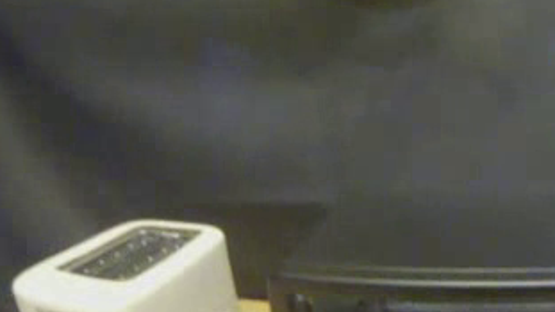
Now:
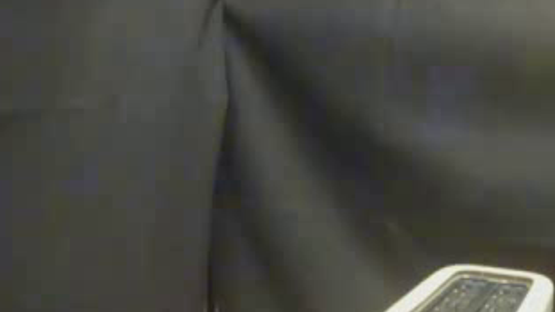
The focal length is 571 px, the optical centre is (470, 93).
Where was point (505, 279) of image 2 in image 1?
[177, 231]
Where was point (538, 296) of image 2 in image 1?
[199, 247]
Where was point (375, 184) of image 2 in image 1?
[87, 151]
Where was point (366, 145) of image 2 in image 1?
[75, 111]
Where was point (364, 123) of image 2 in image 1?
[71, 90]
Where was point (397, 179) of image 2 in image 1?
[103, 143]
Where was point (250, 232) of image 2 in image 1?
out of view
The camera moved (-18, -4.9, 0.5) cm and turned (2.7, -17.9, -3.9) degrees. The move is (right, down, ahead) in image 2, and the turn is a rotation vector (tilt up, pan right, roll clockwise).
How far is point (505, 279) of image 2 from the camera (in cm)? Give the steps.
In image 1: (177, 231)
Lens distortion: too large to triangulate
Depth ≈ 55.5 cm
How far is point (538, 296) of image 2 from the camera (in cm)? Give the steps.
In image 1: (199, 247)
Lens distortion: too large to triangulate
Depth ≈ 50.4 cm
